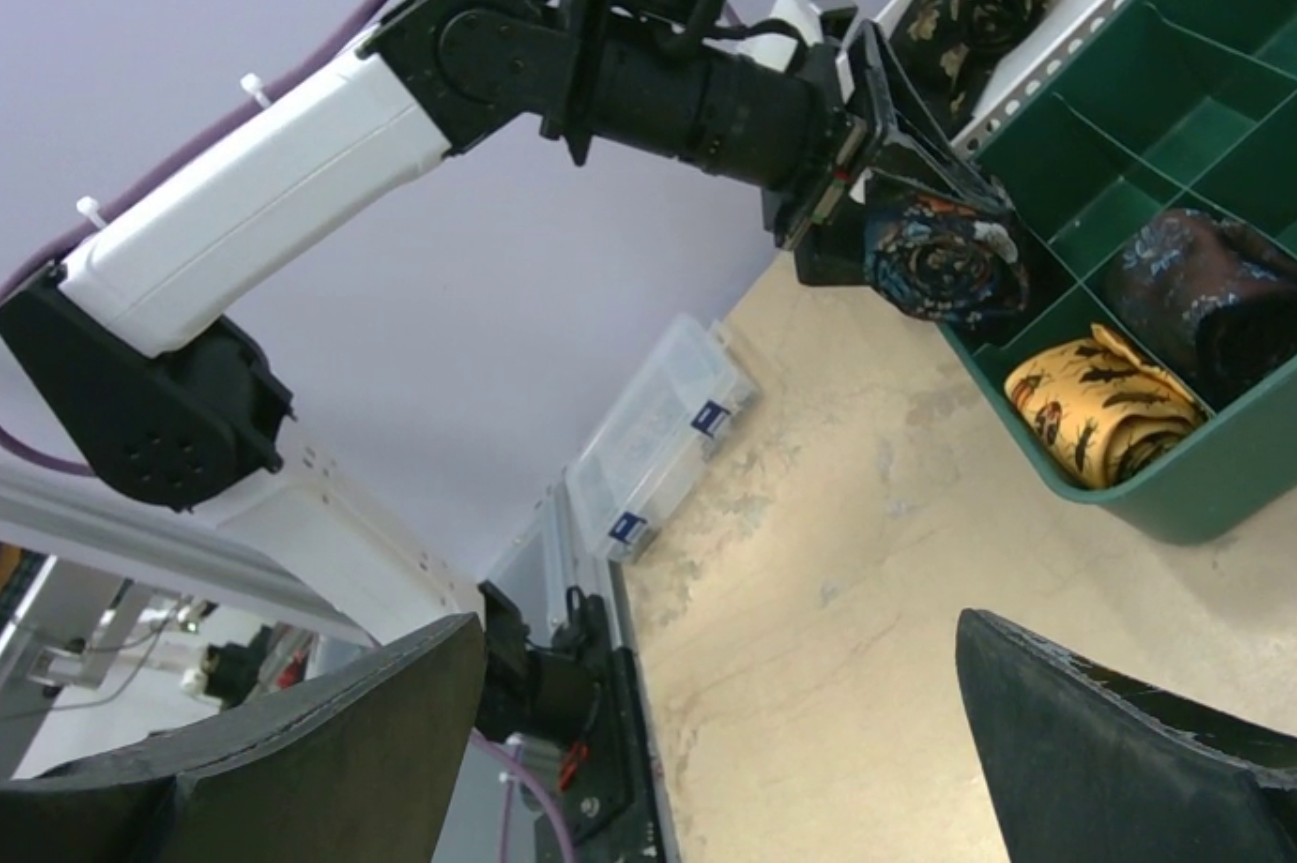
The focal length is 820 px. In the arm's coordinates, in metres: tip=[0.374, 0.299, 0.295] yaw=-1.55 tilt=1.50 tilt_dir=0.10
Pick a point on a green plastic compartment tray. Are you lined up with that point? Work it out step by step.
Green plastic compartment tray: pixel (1228, 60)
Going straight down, the gripper lands: below the image
Offset right in the image ≈ 0.146 m
Offset up in the image ≈ 0.338 m
Image right, in the arm's axes = (cos(yaw), sin(yaw)) = (cos(-1.55), sin(-1.55)) = (0.021, -1.000)
Image up, in the arm's axes = (-sin(yaw), cos(yaw)) = (1.000, 0.021)
Move = offset right × image right + offset up × image up = 0.146 × (0.021, -1.000) + 0.338 × (1.000, 0.021) = (0.341, -0.139) m
Goal = tip + move = (0.374, 0.299) + (0.341, -0.139) = (0.715, 0.160) m
Length of the move = √(0.341² + (-0.139)²) = 0.368 m
Lined up (within 0.02 m)? 0.368 ≥ 0.02, so no
